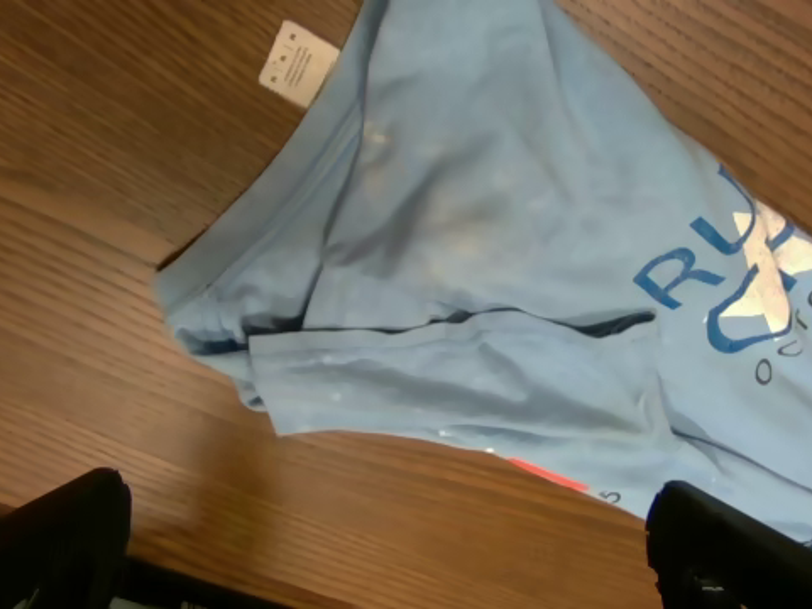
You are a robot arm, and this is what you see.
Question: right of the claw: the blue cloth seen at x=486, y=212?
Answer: Yes.

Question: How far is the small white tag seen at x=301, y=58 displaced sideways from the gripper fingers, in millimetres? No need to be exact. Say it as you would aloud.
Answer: Left thirty-six millimetres.

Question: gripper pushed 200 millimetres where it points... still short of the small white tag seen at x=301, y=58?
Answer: No.

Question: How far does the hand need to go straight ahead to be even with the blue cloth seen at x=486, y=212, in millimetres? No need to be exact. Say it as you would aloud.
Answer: One hundred seventy-four millimetres.

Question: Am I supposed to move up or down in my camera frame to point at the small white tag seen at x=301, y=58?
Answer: Up.

